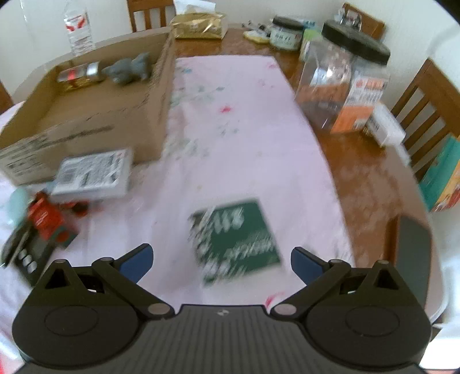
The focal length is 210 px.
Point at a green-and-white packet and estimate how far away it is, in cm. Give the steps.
Position in the image: (238, 241)
Edge pixels: (193, 251), (269, 228)
Apparent span = sqrt((269 - 193)^2 + (251 - 228)^2) = 79 px
Physical span: about 5.7 cm
Distance from the camera = focal length * physical span / apparent span = 210 * 5.7 / 79 = 15.2 cm
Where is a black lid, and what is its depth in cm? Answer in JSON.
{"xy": [356, 42], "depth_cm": 14.8}
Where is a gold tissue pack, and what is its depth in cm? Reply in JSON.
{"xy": [198, 26], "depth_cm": 38.2}
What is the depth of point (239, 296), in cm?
16.4
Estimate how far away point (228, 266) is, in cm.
13.6
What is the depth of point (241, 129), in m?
0.253
